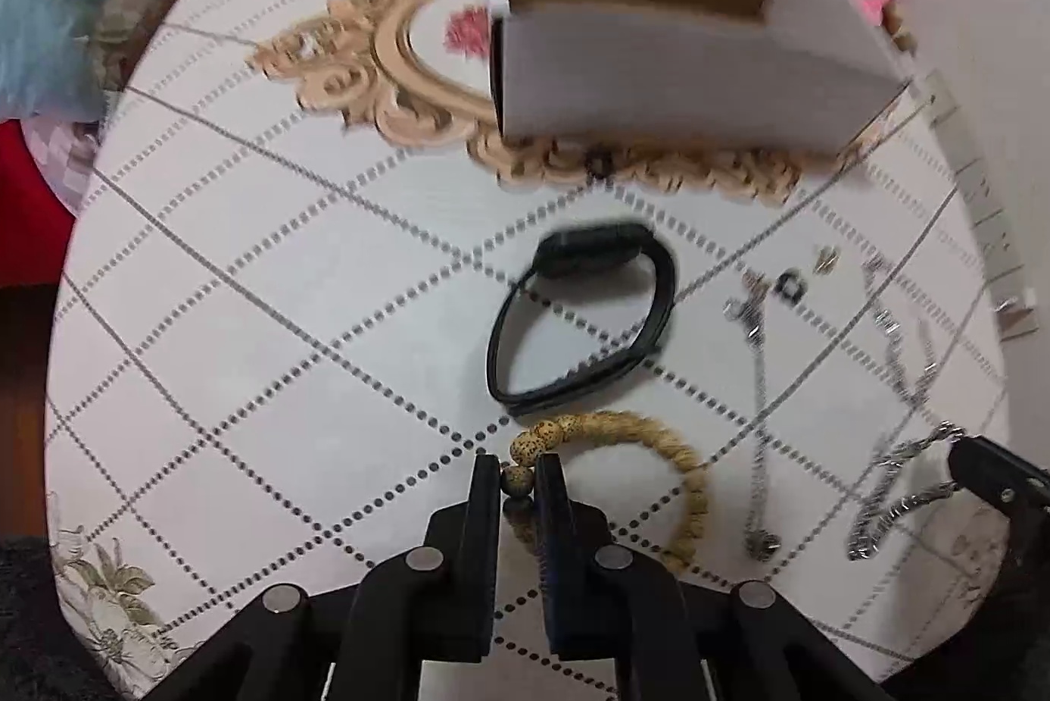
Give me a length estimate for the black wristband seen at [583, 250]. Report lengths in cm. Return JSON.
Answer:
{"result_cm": 7.6}
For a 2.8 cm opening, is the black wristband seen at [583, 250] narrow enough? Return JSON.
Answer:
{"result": false}
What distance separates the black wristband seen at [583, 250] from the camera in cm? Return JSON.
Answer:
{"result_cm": 14.5}
